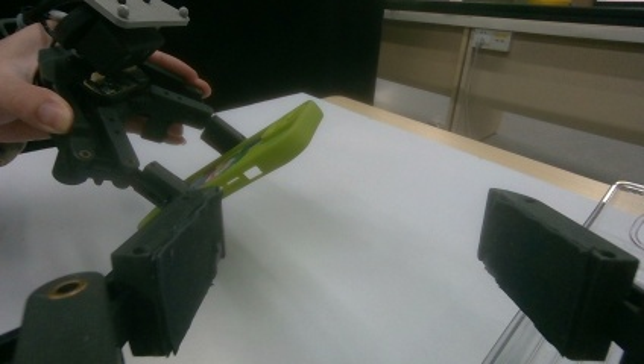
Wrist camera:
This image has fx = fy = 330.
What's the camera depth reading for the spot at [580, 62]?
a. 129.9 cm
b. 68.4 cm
a
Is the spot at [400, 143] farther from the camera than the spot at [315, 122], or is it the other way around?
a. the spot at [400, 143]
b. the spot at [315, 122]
a
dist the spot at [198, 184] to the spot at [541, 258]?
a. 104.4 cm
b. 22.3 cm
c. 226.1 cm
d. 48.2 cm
b
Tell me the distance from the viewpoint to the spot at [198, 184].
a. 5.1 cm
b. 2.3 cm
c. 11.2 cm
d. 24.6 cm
d
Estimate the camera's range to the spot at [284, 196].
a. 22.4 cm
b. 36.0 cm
b
